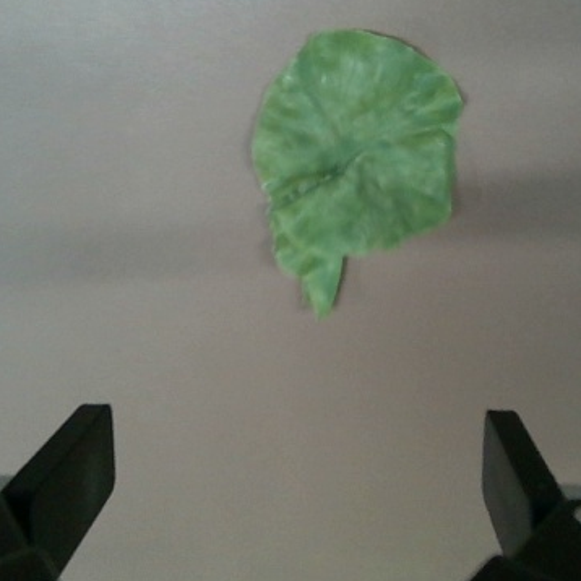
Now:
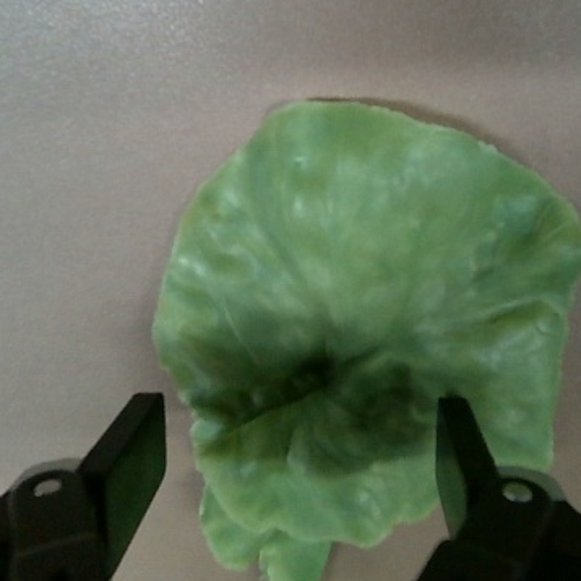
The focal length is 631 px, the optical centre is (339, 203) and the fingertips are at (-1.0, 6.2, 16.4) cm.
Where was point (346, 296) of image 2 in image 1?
[346, 121]
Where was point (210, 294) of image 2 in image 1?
[280, 127]
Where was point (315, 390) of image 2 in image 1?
[332, 173]
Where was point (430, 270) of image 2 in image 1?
[385, 108]
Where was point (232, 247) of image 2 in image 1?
[290, 103]
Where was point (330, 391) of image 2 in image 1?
[340, 173]
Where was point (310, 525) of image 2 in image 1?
[331, 247]
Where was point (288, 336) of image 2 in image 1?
[318, 146]
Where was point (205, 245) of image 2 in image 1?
[277, 103]
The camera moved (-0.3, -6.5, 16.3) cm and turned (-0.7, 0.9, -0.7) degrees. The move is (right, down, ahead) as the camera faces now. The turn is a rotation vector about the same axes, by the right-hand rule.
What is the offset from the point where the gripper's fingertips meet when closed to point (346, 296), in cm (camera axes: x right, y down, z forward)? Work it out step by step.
Same point in image 1: (346, 121)
Lens distortion: small
With the camera's turn undone = (346, 121) rotated by (0.7, -0.9, 0.7) degrees = (337, 113)
Shift in y = 113 − 296 = -183 px
Pixels from centre = 113 − 203 = -90 px
Depth = (focal length × move down − pixels from centre × move ahead) / shift = (631 × (-6.5) − (-90) × 16.3) / (-183) = (-4101.5 − (-1467)) / (-183) = -2634.5 / (-183) = 14.4 cm
Right of the camera = (x − centre x) × depth / focal length = (346 − 339) × 14.4 / 631 = 0.2 cm
Down from the camera = (y − centre y) × depth / focal length = (296 − 203) × 14.4 / 631 = 2.1 cm
From the fingertips = (right, down, depth) − fingertips = (0.2, 2.1, 14.4) − (-1.0, 6.2, 16.4) = (1.2, -4.1, -2.0) cm
Between the fingers? no
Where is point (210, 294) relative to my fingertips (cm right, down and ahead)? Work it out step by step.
Same point in image 1: (280, 127)
Lens distortion: small
With the camera's turn undone = (280, 127) rotated by (0.7, -0.9, 0.7) degrees = (271, 118)
Shift in y = 118 − 294 = -176 px
Pixels from centre = 118 − 203 = -85 px
Depth = (focal length × move down − pixels from centre × move ahead) / shift = (631 × (-6.5) − (-85) × 16.3) / (-176) = (-4101.5 − (-1385.5)) / (-176) = -2716 / (-176) = 15.4 cm
Right of the camera = (x − centre x) × depth / focal length = (210 − 339) × 15.4 / 631 = -3.1 cm
Down from the camera = (y − centre y) × depth / focal length = (294 − 203) × 15.4 / 631 = 2.2 cm
From the fingertips = (right, down, depth) − fingertips = (-3.1, 2.2, 15.4) − (-1.0, 6.2, 16.4) = (-2.1, -4.0, -1.0) cm
Between the fingers? no
